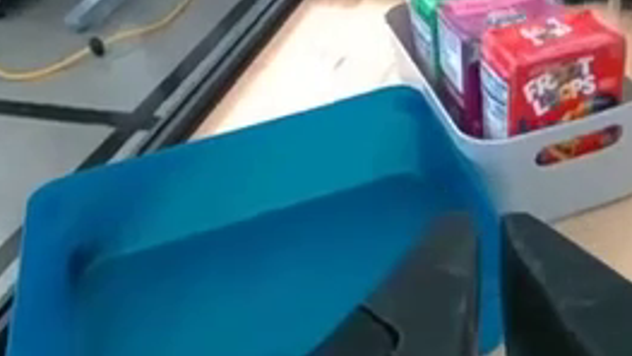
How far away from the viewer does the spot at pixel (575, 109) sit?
approximately 435 mm

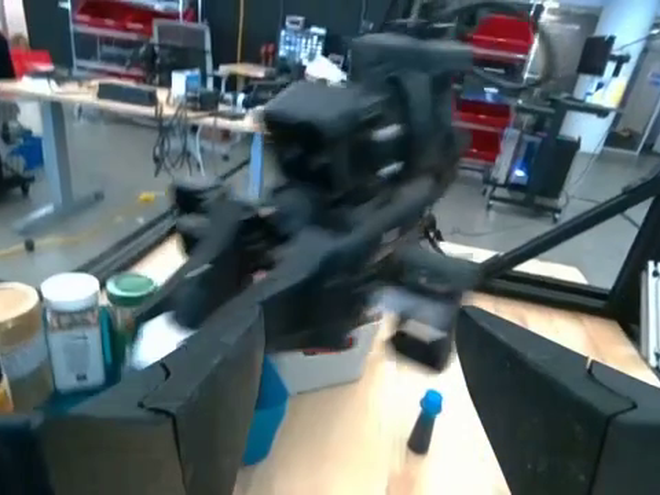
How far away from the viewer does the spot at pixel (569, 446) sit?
approximately 66 mm

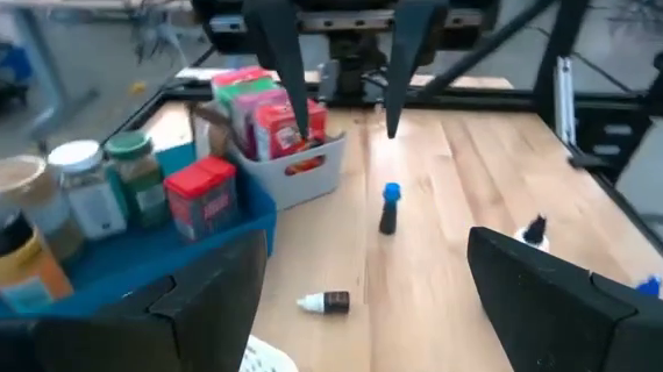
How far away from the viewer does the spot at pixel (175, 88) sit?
approximately 749 mm

